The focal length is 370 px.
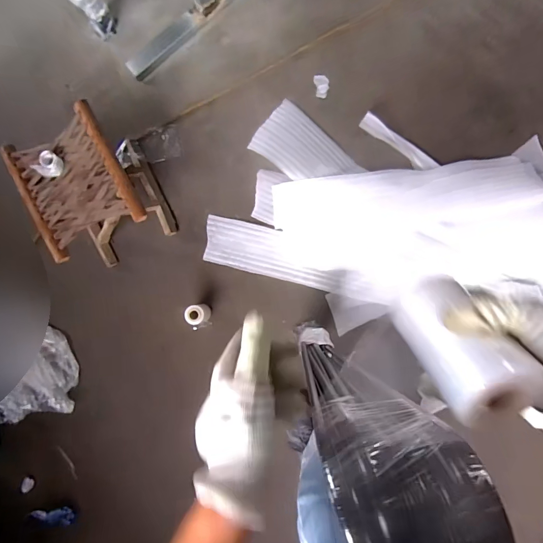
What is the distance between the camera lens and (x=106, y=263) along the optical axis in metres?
1.08

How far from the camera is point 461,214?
1049 mm

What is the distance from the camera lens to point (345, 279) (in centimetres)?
104.2

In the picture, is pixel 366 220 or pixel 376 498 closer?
pixel 376 498

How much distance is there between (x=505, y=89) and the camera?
1055 mm

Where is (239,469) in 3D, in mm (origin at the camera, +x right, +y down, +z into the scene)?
(-20, 124, 225)

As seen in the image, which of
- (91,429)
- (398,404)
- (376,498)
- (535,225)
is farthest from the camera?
(91,429)

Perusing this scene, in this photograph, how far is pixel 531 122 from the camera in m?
1.07

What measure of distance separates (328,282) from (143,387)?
2.231ft

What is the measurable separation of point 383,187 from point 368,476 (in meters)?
0.95

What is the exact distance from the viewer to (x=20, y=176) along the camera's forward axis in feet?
2.80

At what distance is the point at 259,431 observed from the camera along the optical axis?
235 mm

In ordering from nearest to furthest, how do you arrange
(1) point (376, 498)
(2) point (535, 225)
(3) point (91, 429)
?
(1) point (376, 498), (2) point (535, 225), (3) point (91, 429)

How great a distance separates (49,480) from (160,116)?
1.17 metres

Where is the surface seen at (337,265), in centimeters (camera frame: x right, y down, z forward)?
(18.5, -1.6, 105.1)

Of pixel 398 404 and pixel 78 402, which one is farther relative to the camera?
pixel 78 402

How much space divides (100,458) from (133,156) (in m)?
0.95

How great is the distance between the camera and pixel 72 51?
1.08 m

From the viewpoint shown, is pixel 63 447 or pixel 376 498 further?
pixel 63 447

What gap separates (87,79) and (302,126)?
64.3cm

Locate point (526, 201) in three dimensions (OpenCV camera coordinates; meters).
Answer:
(0.698, -0.190, 1.028)

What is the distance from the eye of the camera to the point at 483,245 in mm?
1038

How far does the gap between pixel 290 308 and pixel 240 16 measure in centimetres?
84.4
